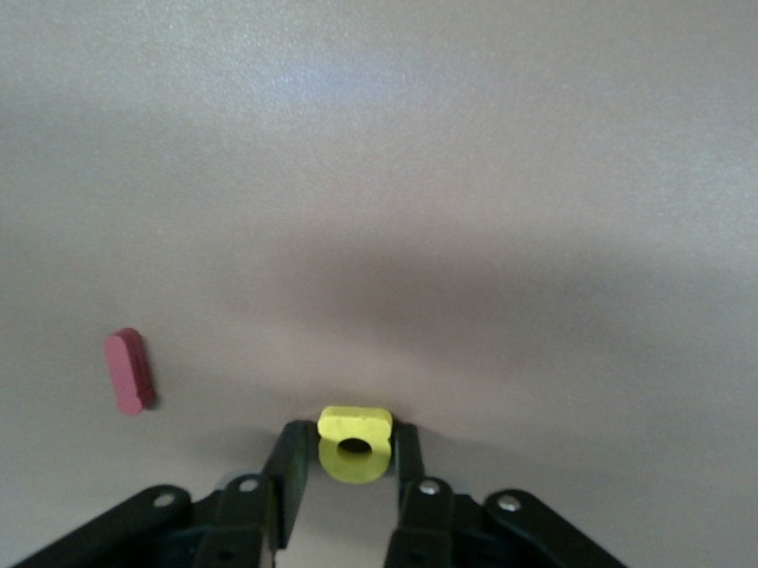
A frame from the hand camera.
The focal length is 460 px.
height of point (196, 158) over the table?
It's 0 millimetres up.

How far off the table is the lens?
The camera is at 140 millimetres.

